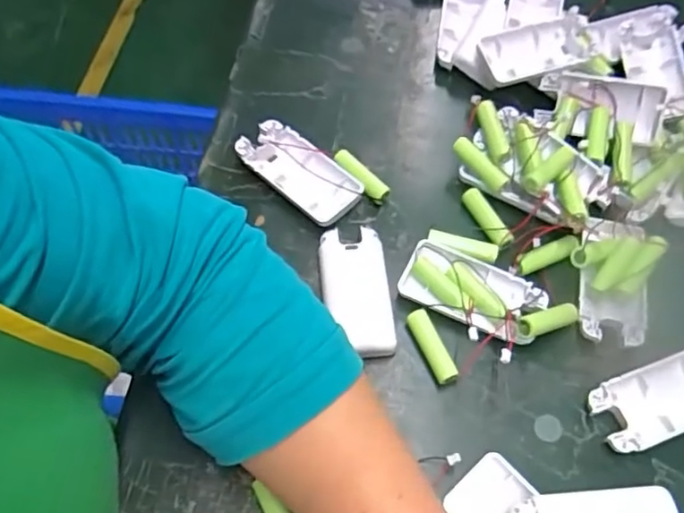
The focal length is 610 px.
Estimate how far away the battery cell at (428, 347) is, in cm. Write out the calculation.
Edges: (412, 311), (451, 383)
True span ~ 5.3 cm
Span in the image = sqrt((451 - 412)**2 + (383 - 311)**2) = 82 px
Distance from the camera = focal length * true span / span in the image = 610 * 5.3 / 82 = 39.4 cm
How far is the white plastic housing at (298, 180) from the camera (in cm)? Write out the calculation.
Edges: (243, 136), (342, 217)
True span ~ 9.2 cm
Span in the image = sqrt((342 - 243)**2 + (217 - 136)**2) = 128 px
Distance from the camera = focal length * true span / span in the image = 610 * 9.2 / 128 = 43.8 cm
